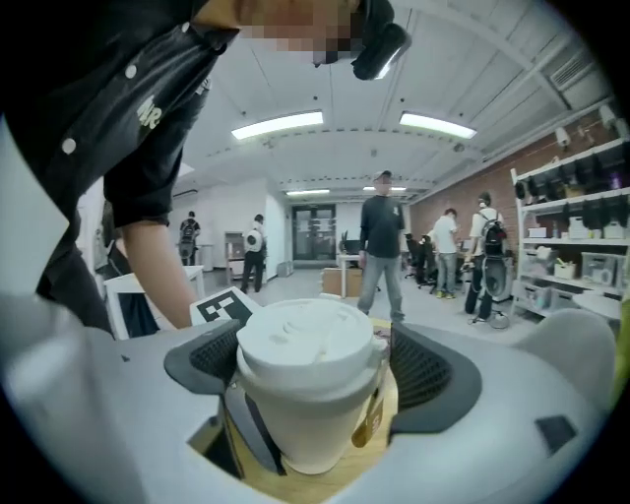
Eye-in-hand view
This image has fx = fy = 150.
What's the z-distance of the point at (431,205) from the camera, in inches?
152.6 in, roughly.
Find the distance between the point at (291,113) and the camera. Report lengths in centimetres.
141.8 cm or so.
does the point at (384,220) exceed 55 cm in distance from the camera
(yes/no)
Yes
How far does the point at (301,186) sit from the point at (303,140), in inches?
About 83.9 in apart.
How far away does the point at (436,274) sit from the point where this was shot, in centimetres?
Roughly 246.1 cm from the viewpoint.
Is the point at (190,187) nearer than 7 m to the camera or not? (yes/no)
Yes
